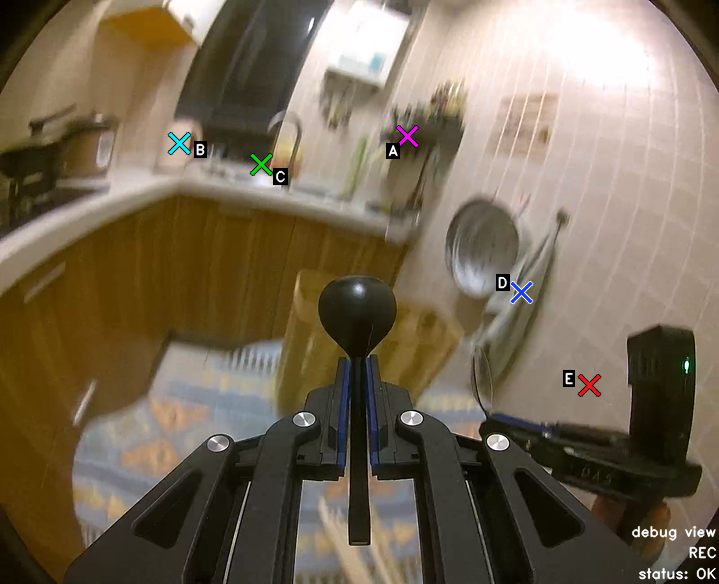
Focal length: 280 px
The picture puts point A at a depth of 102.6 cm.
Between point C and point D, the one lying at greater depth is point C.
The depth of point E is 39.1 cm.
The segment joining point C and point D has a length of 151.9 cm.
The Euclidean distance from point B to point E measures 156.6 cm.
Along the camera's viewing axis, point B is 85.9 cm out.
